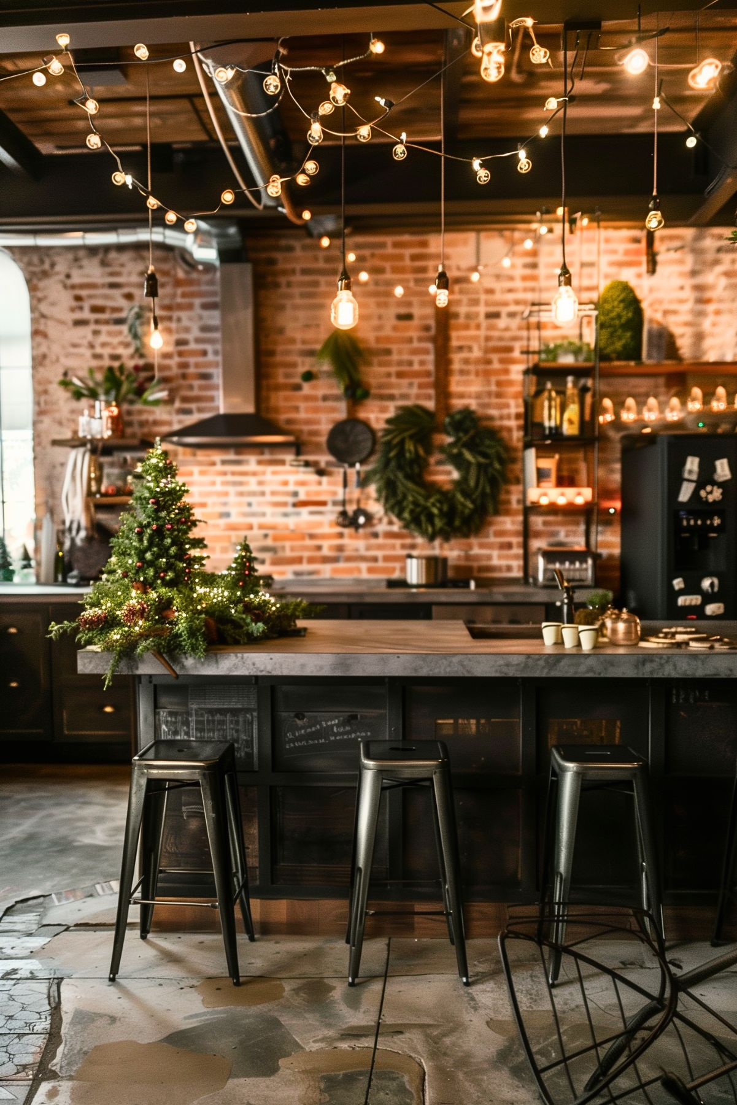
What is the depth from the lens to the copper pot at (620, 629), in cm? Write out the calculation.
Edge pixels: (623, 609), (623, 645)
Actual size parallel to the image plane ≈ 13.7 cm
Apparent size = 645 - 609 = 36 px
Focal length ≈ 860 px
Depth = focal length × actual size / apparent size = 860 × 13.7 / 36 = 327.3 cm
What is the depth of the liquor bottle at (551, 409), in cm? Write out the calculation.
Edge pixels: (549, 380), (550, 437)
Actual size parallel to the image plane ≈ 37.9 cm
Apparent size = √((550 - 549)² + (437 - 380)²) = 57 px
Depth = focal length × actual size / apparent size = 860 × 37.9 / 57 = 571.8 cm
